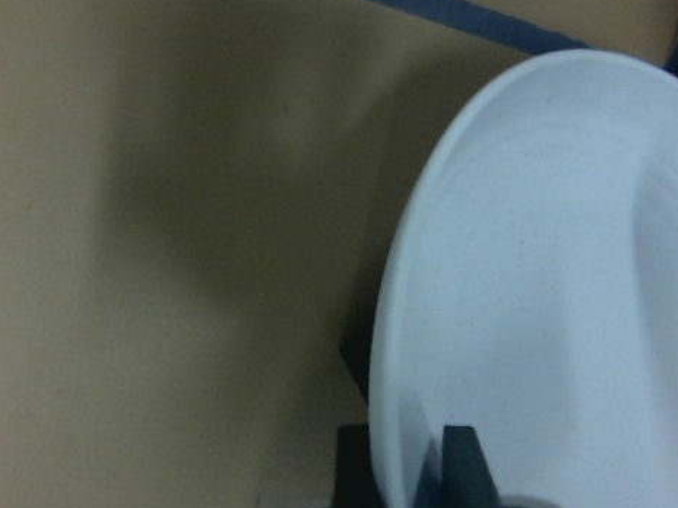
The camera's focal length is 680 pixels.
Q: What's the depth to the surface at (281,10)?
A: roughly 0.211 meters
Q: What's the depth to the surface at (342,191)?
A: roughly 0.224 meters
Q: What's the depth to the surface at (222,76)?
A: roughly 0.211 meters
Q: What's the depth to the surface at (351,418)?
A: roughly 0.240 meters
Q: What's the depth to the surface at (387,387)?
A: roughly 0.138 meters
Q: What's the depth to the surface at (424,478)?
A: roughly 0.153 meters
